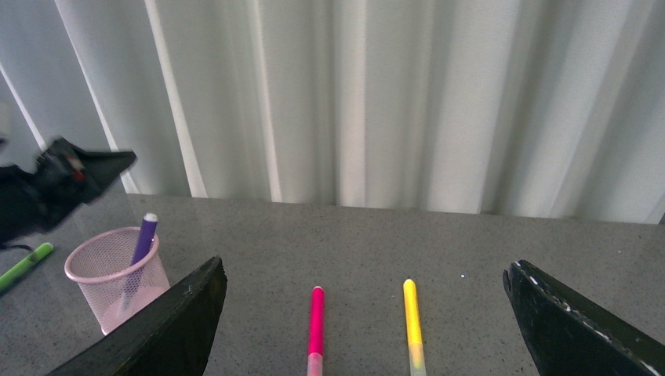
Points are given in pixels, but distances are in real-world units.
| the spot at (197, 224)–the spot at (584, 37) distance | 0.661 m |
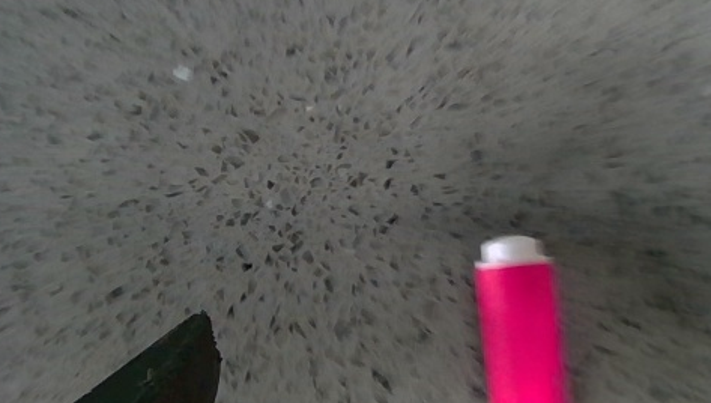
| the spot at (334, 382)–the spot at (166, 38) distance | 0.085 m |
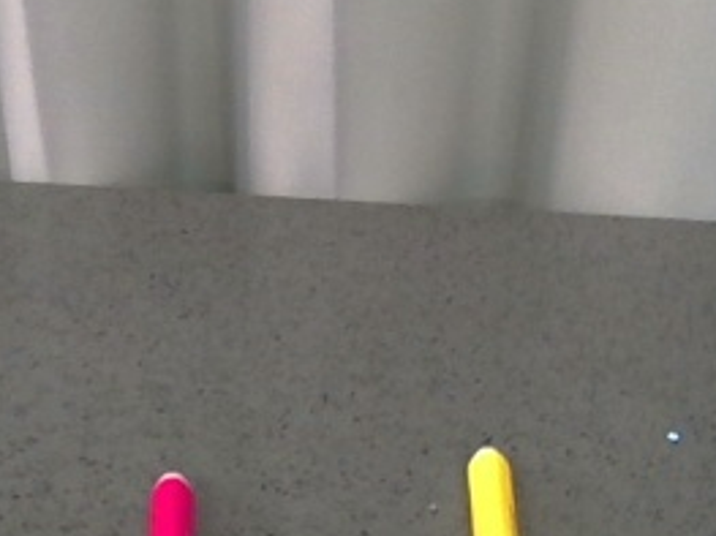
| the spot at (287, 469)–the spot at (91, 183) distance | 0.253 m |
